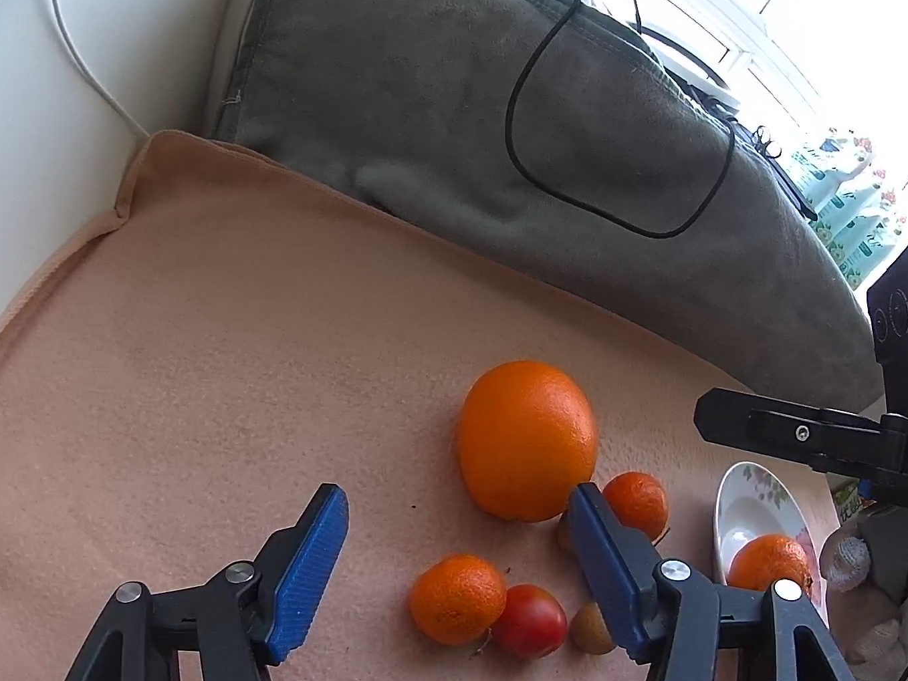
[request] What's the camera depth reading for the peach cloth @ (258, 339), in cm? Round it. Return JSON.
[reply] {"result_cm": 18}
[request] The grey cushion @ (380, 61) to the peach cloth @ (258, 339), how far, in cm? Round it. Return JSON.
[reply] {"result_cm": 19}
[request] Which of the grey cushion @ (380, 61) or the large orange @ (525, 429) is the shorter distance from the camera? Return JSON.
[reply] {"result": "large orange"}
